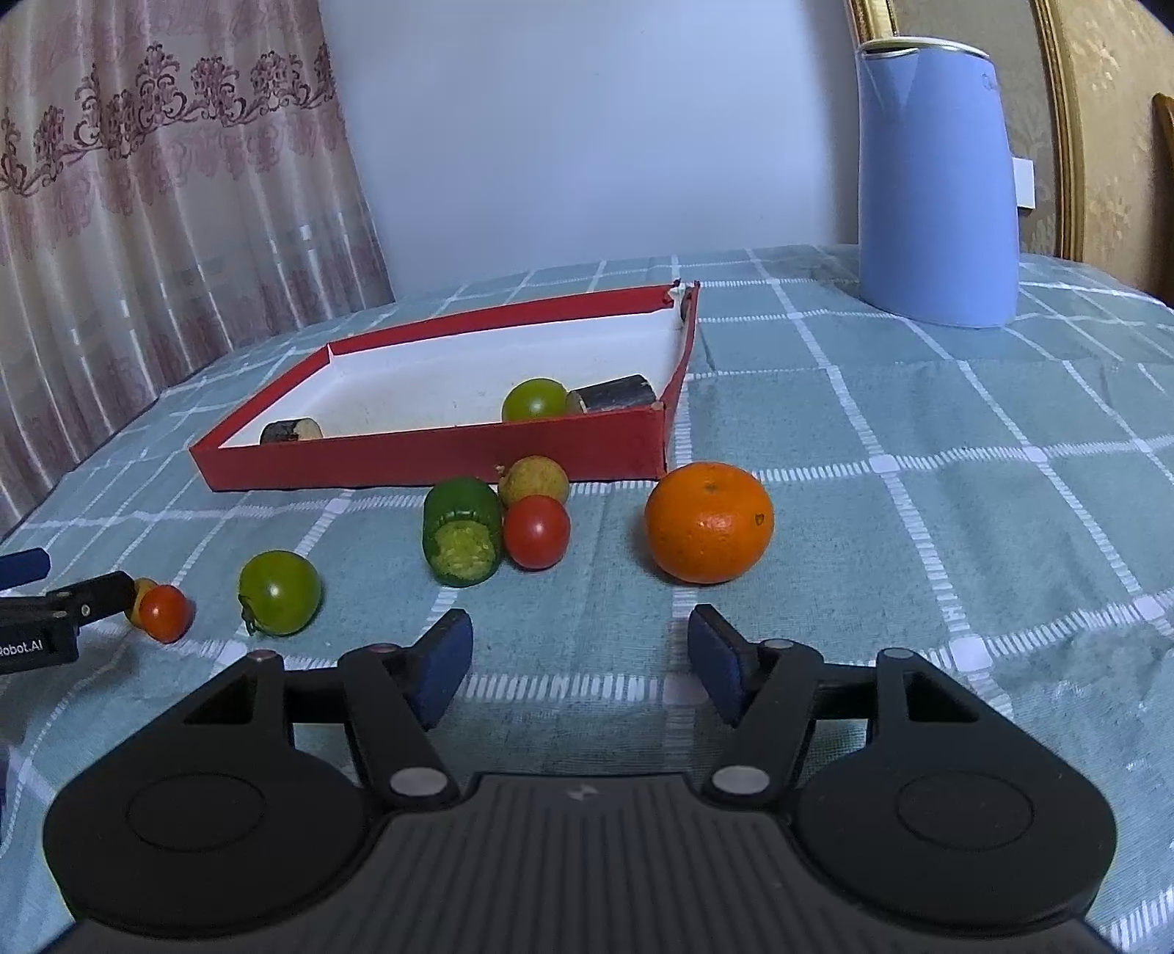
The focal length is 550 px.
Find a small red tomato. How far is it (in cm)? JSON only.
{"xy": [164, 612], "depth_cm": 18.8}
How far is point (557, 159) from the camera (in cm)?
100.0
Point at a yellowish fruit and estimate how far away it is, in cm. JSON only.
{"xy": [533, 478], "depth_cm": 21.2}
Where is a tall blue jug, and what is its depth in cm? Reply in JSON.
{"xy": [939, 179], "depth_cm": 28.1}
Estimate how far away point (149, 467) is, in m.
0.395
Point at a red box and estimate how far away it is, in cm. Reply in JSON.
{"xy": [441, 458], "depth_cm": 24.7}
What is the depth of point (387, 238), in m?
1.262
